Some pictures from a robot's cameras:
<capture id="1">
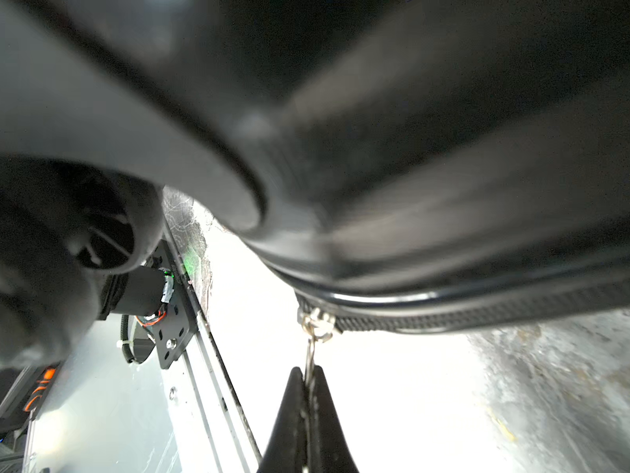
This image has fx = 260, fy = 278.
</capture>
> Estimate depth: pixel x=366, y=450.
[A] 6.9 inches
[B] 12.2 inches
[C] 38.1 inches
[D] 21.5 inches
A
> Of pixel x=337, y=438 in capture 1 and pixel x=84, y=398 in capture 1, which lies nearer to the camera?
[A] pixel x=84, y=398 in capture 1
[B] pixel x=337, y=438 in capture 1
B
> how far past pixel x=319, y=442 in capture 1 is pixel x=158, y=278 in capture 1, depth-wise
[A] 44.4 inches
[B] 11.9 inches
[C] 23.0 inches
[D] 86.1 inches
B
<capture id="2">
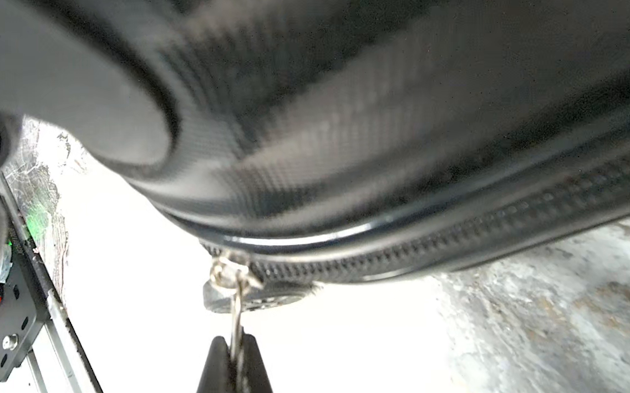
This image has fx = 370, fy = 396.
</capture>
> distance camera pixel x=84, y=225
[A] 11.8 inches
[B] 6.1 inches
A
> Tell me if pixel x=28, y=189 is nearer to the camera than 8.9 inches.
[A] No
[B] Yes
A
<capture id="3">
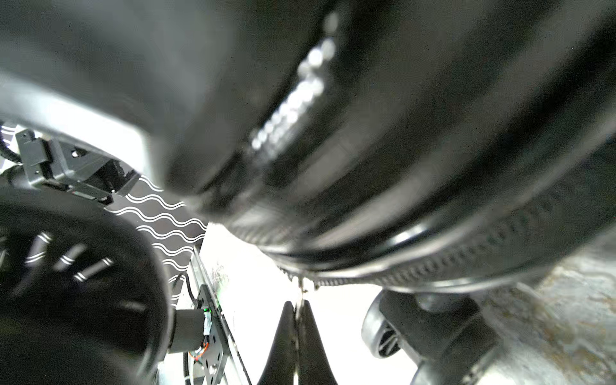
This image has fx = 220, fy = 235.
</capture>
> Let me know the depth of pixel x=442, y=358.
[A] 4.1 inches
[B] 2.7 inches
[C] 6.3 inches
B
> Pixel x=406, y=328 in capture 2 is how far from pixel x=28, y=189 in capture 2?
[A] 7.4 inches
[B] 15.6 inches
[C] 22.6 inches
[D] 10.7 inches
B
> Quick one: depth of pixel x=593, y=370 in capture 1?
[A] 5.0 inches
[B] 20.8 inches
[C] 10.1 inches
A
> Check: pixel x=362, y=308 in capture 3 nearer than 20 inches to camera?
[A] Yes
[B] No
A
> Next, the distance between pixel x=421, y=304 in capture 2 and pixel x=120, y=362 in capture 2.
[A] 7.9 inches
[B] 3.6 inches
A
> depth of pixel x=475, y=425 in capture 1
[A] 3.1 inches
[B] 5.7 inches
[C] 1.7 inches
B
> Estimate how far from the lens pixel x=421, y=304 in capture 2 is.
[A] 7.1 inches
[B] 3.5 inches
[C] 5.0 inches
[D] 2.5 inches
A
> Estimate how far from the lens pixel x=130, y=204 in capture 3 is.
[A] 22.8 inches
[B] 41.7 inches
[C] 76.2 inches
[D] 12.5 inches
A
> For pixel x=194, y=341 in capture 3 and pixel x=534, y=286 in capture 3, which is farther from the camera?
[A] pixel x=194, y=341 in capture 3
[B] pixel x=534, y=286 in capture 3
B
